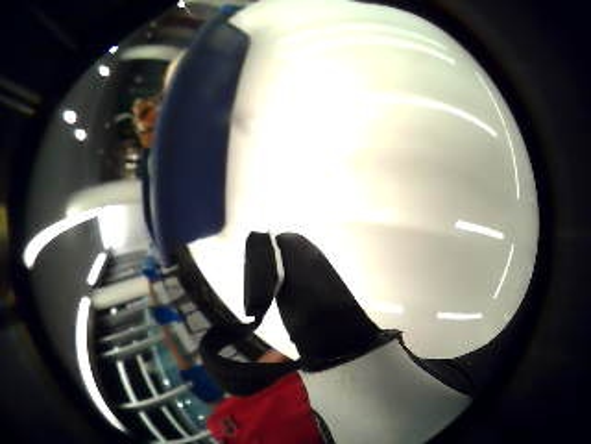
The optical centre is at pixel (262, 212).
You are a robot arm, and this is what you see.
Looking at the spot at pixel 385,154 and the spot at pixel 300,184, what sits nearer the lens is the spot at pixel 385,154.
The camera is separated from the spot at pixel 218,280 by 28.4 centimetres.
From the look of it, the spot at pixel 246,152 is 18.3 centimetres from the camera.
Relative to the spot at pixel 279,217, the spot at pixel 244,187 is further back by 3.0 centimetres.
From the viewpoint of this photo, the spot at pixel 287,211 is 15.7 centimetres away.
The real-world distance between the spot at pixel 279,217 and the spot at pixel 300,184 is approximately 4.5 centimetres.
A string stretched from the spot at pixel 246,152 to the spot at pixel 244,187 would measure 4.8 centimetres.
